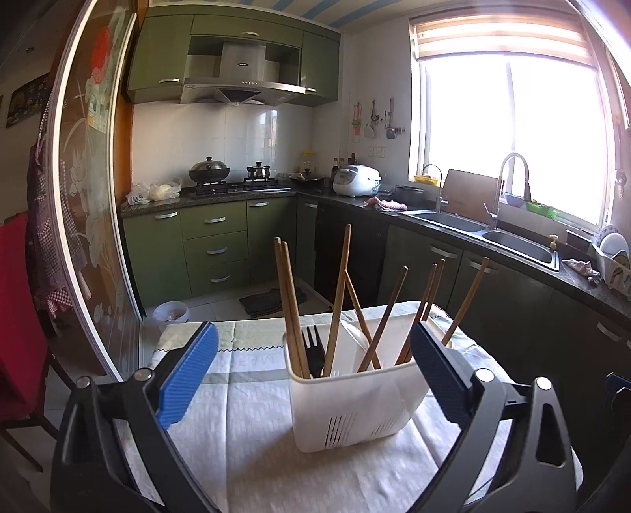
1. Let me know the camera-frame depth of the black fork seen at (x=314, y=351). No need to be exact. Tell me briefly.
Roughly 211 millimeters from the viewpoint.
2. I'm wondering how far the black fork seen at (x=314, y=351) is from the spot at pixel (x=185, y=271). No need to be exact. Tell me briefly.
1572 millimeters
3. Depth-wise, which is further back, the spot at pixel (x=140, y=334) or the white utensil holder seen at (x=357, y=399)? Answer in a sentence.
The spot at pixel (x=140, y=334) is further away.
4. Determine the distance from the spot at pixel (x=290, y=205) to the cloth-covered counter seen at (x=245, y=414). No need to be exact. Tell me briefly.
Around 1631 millimeters, point to point.
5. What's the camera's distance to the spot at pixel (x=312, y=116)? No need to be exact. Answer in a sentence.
That's 2153 millimeters.
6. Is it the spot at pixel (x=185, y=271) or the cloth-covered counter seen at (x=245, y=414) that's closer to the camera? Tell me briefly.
The cloth-covered counter seen at (x=245, y=414), it seems.
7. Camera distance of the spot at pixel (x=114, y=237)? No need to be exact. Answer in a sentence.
It's about 1053 millimeters away.
